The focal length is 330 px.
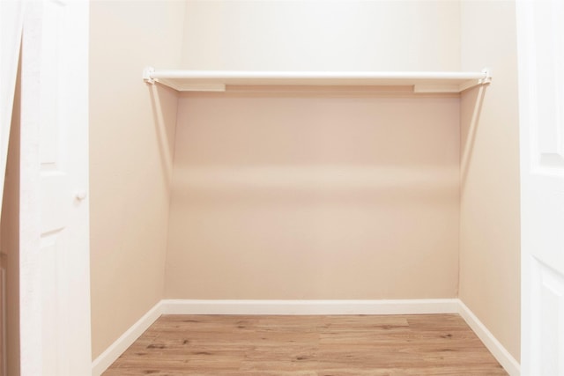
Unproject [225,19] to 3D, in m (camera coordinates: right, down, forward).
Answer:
(-0.38, -1.11, 2.18)

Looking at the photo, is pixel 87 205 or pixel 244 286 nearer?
pixel 87 205

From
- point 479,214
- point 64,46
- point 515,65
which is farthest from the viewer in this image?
point 479,214

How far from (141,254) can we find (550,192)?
181cm

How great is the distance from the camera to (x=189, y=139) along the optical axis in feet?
7.15

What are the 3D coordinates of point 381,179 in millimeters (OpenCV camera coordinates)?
(649, -58, 2160)

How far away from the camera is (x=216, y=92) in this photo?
7.09 feet

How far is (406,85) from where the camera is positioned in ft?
6.92

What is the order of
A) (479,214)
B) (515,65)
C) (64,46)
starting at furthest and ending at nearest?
(479,214) → (515,65) → (64,46)

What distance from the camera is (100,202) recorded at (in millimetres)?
1472

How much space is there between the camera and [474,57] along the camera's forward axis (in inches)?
77.3

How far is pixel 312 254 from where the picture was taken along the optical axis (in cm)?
218

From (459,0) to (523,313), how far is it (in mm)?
2085

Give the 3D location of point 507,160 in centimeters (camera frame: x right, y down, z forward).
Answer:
(111, -13, 163)

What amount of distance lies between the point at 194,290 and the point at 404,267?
1392 mm

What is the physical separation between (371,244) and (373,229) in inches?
3.9

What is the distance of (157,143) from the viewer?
1.95 m

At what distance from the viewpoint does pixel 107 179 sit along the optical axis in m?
1.51

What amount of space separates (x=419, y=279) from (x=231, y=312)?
4.11 ft

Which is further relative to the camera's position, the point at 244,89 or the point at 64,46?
the point at 244,89

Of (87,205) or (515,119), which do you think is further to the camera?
(515,119)

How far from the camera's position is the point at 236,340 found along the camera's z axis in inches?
72.5

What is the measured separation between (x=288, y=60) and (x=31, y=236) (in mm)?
1799
